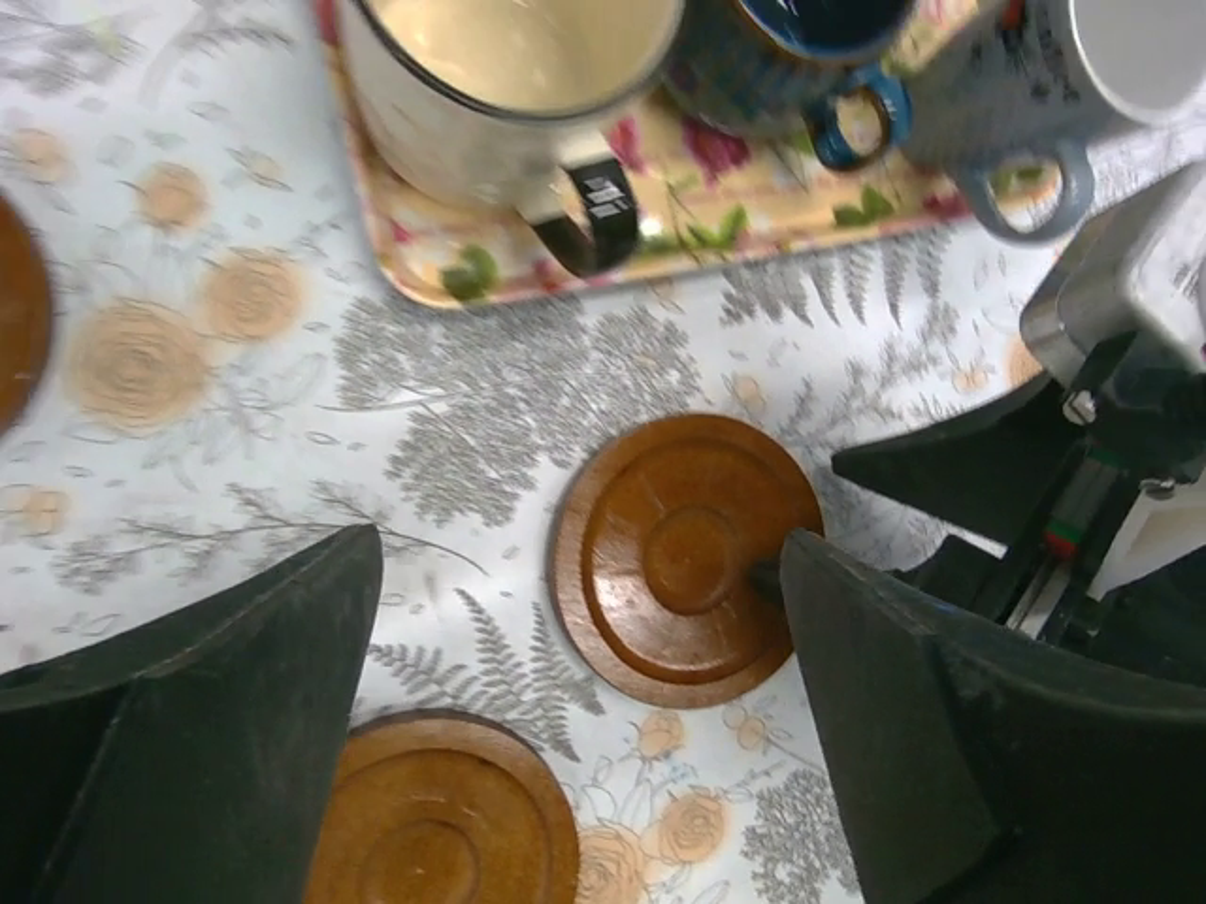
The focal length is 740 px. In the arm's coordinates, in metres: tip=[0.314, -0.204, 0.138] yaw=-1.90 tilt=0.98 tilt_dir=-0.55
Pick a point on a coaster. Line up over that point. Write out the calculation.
Coaster: at (698, 498)
Going straight down, the gripper lands at: (481, 529)
Error right in the image ≈ 0.081 m
Error up in the image ≈ 0.012 m
Image right, in the arm's axes = (cos(yaw), sin(yaw)) = (cos(-1.90), sin(-1.90)) = (-0.323, -0.946)
Image up, in the arm's axes = (-sin(yaw), cos(yaw)) = (0.946, -0.323)
Move = error right × image right + error up × image up = 0.081 × (-0.323, -0.946) + 0.012 × (0.946, -0.323) = (-0.015, -0.081) m
New position = tip + move = (0.314, -0.204) + (-0.015, -0.081) = (0.299, -0.285) m
Distance to move = √((-0.015)² + (-0.081)²) = 0.082 m
Lined up to begin with (within 0.02 m)? 0.082 ≥ 0.02, so no
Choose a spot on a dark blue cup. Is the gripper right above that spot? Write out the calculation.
Dark blue cup: at (760, 66)
Going straight down, the gripper lands at: (481, 529)
Error right in the image ≈ 0.073 m
Error up in the image ≈ 0.145 m
Image right, in the arm's axes = (cos(yaw), sin(yaw)) = (cos(-1.90), sin(-1.90)) = (-0.323, -0.946)
Image up, in the arm's axes = (-sin(yaw), cos(yaw)) = (0.946, -0.323)
Move = error right × image right + error up × image up = 0.073 × (-0.323, -0.946) + 0.145 × (0.946, -0.323) = (0.114, -0.116) m
New position = tip + move = (0.314, -0.204) + (0.114, -0.116) = (0.428, -0.320) m
Distance to move = √(0.114² + (-0.116)²) = 0.163 m
Lined up (within 0.02 m)? 0.163 ≥ 0.02, so no
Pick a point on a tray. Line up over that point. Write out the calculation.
Tray: at (726, 198)
Going straight down, the gripper lands at: (481, 529)
Error right in the image ≈ 0.092 m
Error up in the image ≈ 0.127 m
Image right, in the arm's axes = (cos(yaw), sin(yaw)) = (cos(-1.90), sin(-1.90)) = (-0.323, -0.946)
Image up, in the arm's axes = (-sin(yaw), cos(yaw)) = (0.946, -0.323)
Move = error right × image right + error up × image up = 0.092 × (-0.323, -0.946) + 0.127 × (0.946, -0.323) = (0.090, -0.128) m
New position = tip + move = (0.314, -0.204) + (0.090, -0.128) = (0.404, -0.332) m
Distance to move = √(0.090² + (-0.128)²) = 0.156 m
Lined up to begin with (within 0.02 m)? 0.156 ≥ 0.02, so no
